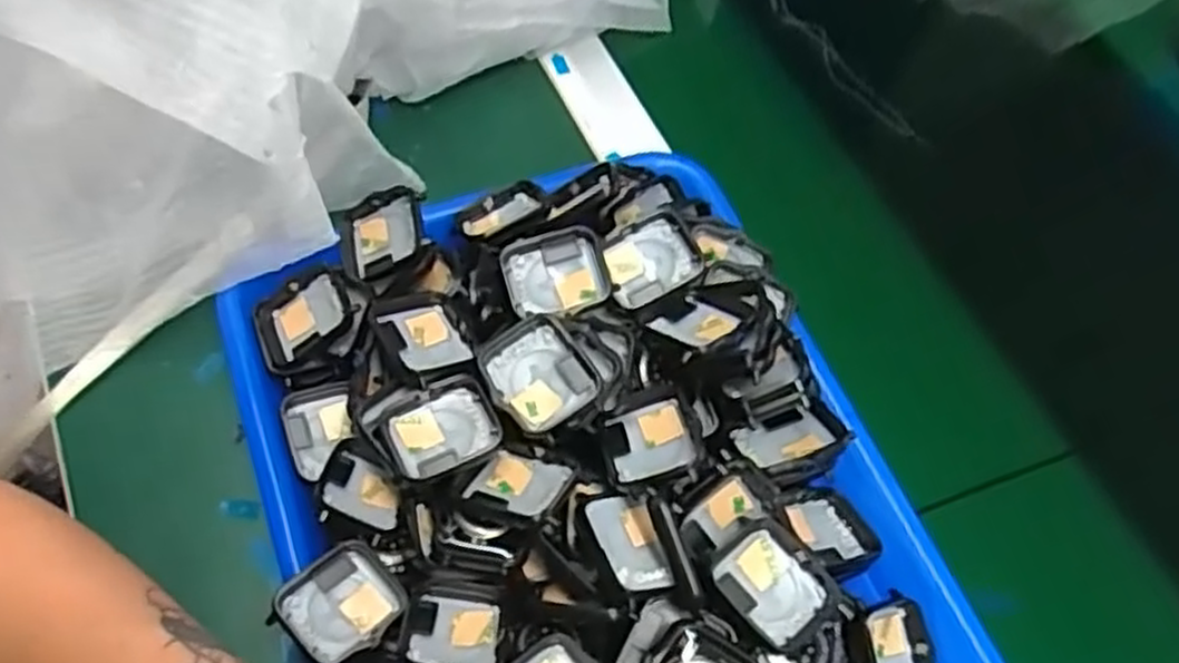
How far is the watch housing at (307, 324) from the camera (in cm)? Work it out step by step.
Edges: (259, 343), (359, 304)
Actual size ≈ 4.9 cm
Size in pixels = sqrt((359 - 259)^2 + (343 - 304)^2) = 107 px
Focal length ≈ 870 px
Depth = focal length * actual size / size in pixels = 870 * 4.9 / 107 = 39.8 cm
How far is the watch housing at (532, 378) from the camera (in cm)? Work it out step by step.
Edges: (505, 332), (570, 423)
Actual size ≈ 4.3 cm
Size in pixels = sqrt((570 - 505)^2 + (423 - 332)^2) = 112 px
Depth = focal length * actual size / size in pixels = 870 * 4.3 / 112 = 33.4 cm
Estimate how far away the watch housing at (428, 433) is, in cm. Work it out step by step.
Edges: (384, 450), (487, 405)
Actual size ≈ 4.4 cm
Size in pixels = sqrt((487 - 384)^2 + (450 - 405)^2) = 112 px
Depth = focal length * actual size / size in pixels = 870 * 4.4 / 112 = 34.2 cm
